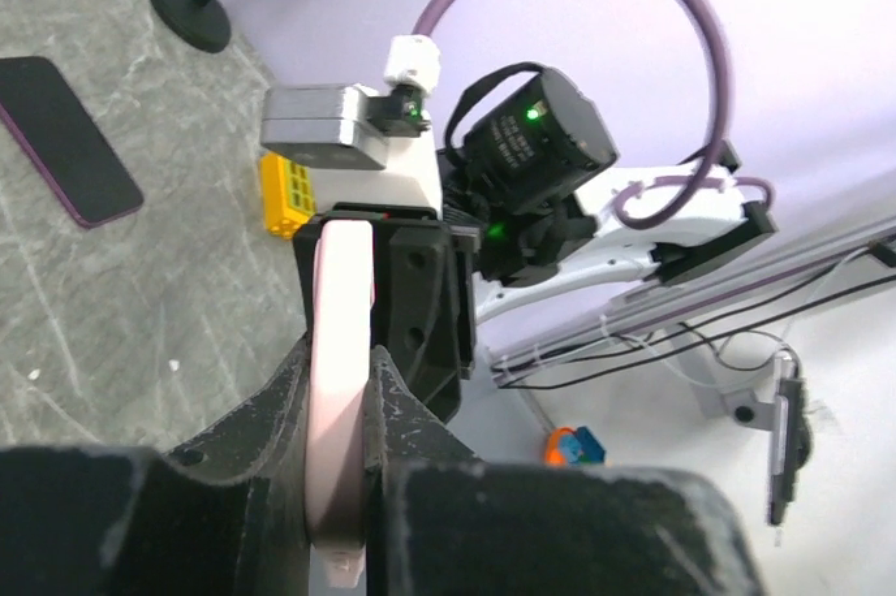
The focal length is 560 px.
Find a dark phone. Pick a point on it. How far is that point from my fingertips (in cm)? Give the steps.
Where the fingertips would meet: at (345, 353), depth ≈ 14.9 cm
Dark phone: at (59, 138), depth ≈ 44.8 cm
Forward = object depth - fingertip depth = 44.8 - 14.9 = 29.9 cm
Right of the fingertips ≈ -24.2 cm
Down from the fingertips ≈ -13.7 cm
Total distance = sqrt(forward^2 + right^2 + down^2) = sqrt(29.9^2 + (-24.2)^2 + (-13.7)^2) = 40.8 cm
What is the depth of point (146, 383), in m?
0.426
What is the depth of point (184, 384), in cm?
45.1
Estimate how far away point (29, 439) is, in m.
0.349
